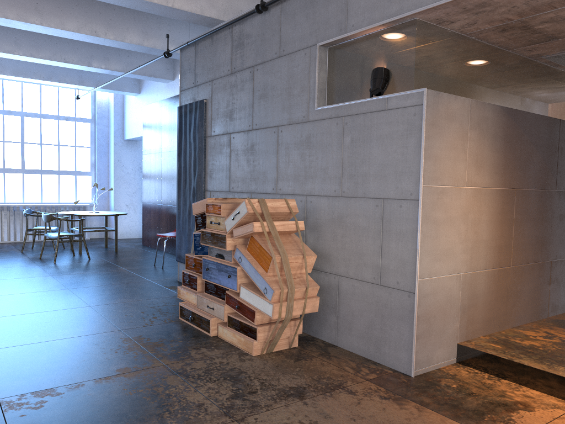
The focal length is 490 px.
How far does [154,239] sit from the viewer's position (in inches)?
420

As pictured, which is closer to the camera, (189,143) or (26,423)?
(26,423)

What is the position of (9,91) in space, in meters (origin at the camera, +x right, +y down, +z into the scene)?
(-6.71, -3.00, 11.16)

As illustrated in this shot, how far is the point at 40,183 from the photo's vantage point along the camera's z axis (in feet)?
38.3

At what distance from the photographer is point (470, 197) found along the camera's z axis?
13.1ft

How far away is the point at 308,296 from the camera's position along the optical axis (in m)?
4.10

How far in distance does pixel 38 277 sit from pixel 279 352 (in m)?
4.73

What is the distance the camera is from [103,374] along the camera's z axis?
358cm

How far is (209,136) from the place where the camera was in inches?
246

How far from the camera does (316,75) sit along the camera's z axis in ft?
14.8

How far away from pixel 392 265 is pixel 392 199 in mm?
518

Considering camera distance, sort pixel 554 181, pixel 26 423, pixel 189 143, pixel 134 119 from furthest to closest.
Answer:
pixel 134 119
pixel 189 143
pixel 554 181
pixel 26 423

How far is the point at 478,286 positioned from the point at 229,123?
3389 millimetres

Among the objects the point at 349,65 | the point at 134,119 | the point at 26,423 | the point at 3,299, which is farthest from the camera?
the point at 134,119

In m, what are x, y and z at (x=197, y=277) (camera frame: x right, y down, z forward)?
(-1.10, 0.57, 5.06)

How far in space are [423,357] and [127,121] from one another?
34.2ft

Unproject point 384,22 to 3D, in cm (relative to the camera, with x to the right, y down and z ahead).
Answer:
(64, -156, 383)

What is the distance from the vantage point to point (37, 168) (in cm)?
1161

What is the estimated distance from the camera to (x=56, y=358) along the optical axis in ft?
12.7

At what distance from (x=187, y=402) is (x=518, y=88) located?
13.2ft

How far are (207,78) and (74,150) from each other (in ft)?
23.9

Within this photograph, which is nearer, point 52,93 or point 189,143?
point 189,143

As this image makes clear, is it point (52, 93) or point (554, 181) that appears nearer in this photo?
point (554, 181)
